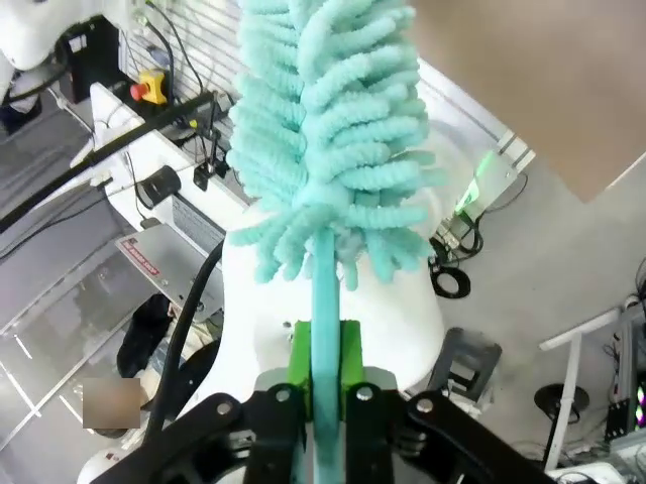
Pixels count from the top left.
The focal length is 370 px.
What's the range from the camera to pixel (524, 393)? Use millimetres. 1777
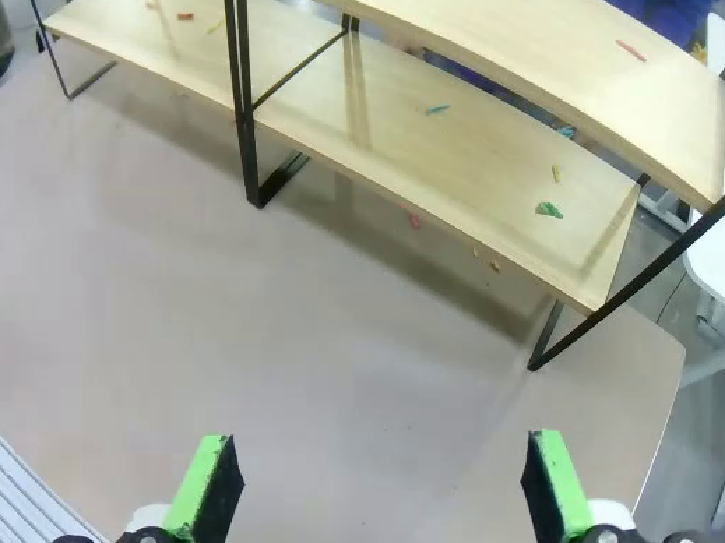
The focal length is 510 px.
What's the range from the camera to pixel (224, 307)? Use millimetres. 576
